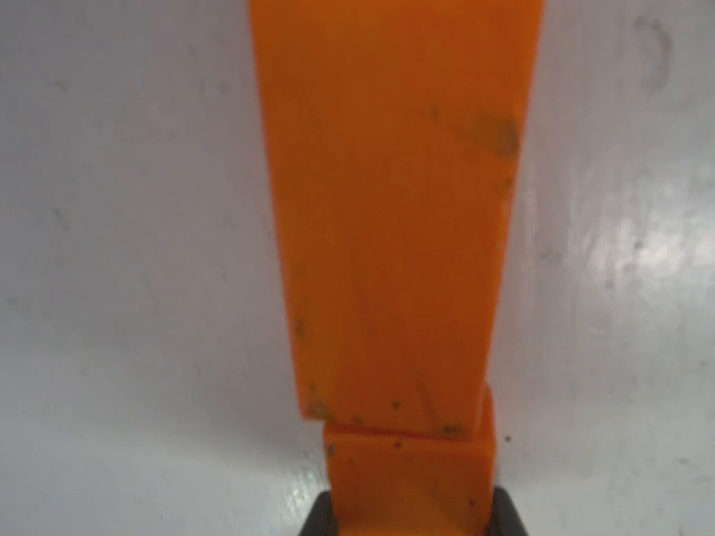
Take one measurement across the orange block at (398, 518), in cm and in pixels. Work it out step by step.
Real size ≈ 2.7 cm
Edges: (338, 526), (491, 506)
Size in pixels = √((491 - 338)² + (526 - 506)²) = 154 px
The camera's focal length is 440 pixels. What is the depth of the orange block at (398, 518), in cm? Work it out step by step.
Depth = focal length × real size / size in pixels = 440 × 2.7 / 154 = 7.7 cm
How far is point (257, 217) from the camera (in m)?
0.070
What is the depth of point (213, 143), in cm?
6.5
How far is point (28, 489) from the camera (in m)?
0.115
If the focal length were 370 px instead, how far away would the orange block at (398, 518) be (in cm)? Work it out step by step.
Depth = focal length × real size / size in pixels = 370 × 2.7 / 154 = 6.5 cm
